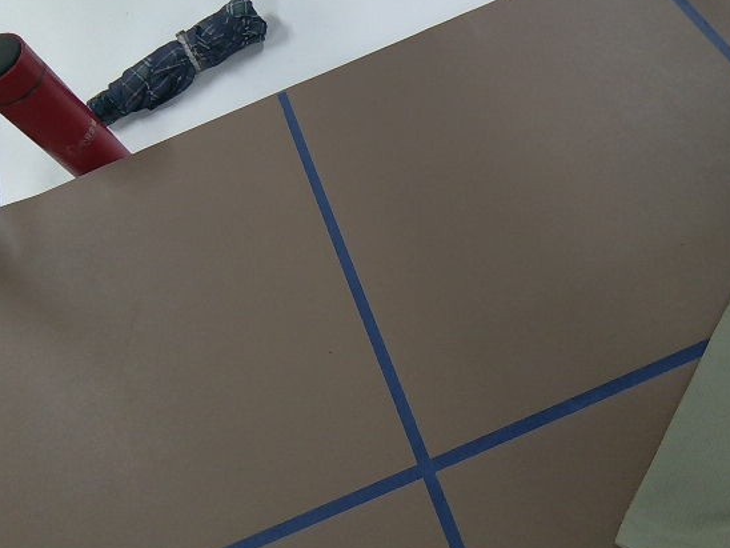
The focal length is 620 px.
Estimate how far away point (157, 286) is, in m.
0.573
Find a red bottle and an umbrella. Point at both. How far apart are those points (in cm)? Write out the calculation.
Red bottle: pixel (1, 70), depth ≈ 55.9 cm
Umbrella: pixel (200, 48), depth ≈ 79.1 cm
Difference in the image plane ≈ 14.4 cm
Depth difference = 79.1 − 55.9 = 23.2 cm
Straight-line distance = √(difference in the image plane² + depth difference²) = √(14.4² + 23.2²) = 27.3 cm
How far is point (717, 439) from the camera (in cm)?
44.0
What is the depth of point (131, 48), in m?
0.861
